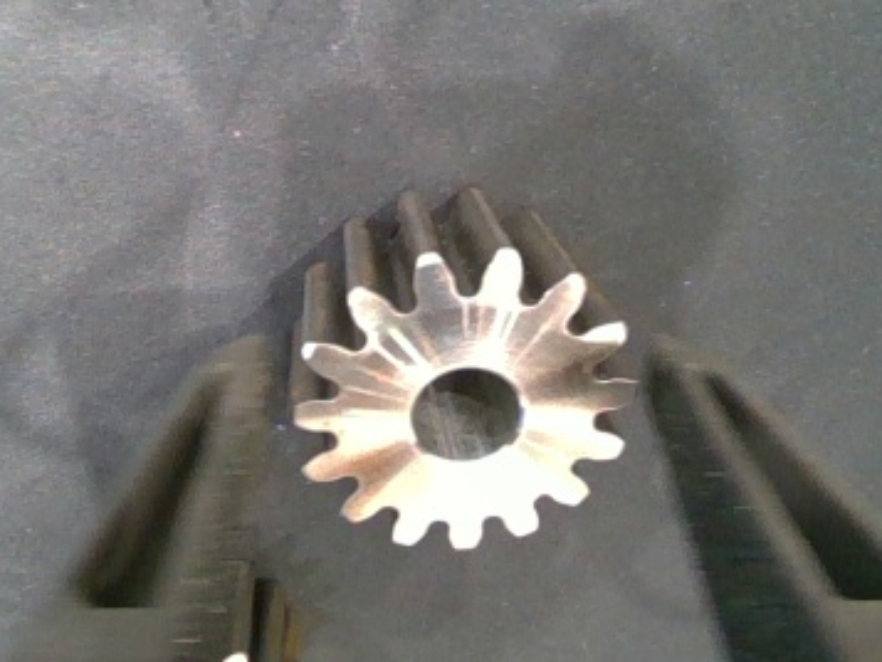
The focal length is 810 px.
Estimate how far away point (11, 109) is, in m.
0.119
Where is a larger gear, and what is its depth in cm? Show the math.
Pixel: (487, 339)
Opposite edges: (294, 410), (632, 388)
Apparent size = √((632 - 294)² + (410 - 388)²) = 339 px
True size ≈ 4.5 cm
Distance = focal length · true size / apparent size = 810 · 4.5 / 339 = 10.8 cm
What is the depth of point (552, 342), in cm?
10.4
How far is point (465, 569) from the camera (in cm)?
17.3
